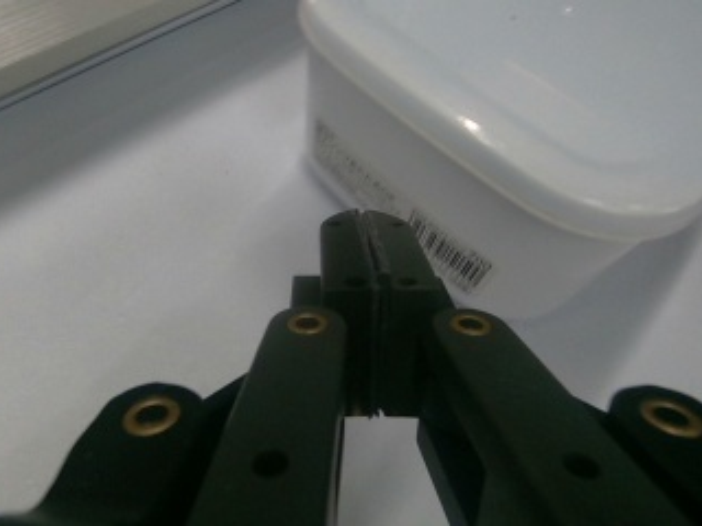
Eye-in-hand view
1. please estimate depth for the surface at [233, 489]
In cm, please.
4.8 centimeters
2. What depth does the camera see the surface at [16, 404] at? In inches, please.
4.6 inches
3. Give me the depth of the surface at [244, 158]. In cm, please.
17.5 centimeters
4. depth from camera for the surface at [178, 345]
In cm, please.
13.3 centimeters
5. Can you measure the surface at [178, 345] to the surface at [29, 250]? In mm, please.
58 millimeters
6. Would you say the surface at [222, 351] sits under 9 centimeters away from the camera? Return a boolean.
false
